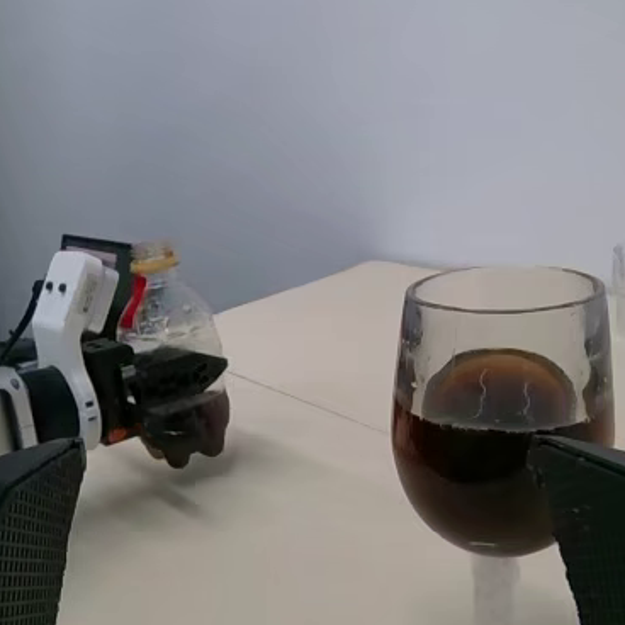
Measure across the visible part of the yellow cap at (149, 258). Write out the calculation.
Physical size ≈ 3.0 cm
Edge pixels: (133, 258), (177, 258)
Size in pixels = 177 - 133 = 44 px
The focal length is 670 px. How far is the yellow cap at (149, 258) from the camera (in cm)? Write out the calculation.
Distance from the camera = focal length × physical size / size in pixels = 670 × 3.0 / 44 = 45.7 cm
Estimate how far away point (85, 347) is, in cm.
40.9
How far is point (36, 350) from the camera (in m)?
0.404
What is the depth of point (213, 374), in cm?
45.3
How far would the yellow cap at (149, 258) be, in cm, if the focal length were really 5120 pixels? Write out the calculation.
Distance from the camera = focal length × physical size / size in pixels = 5120 × 3.0 / 44 = 349.1 cm
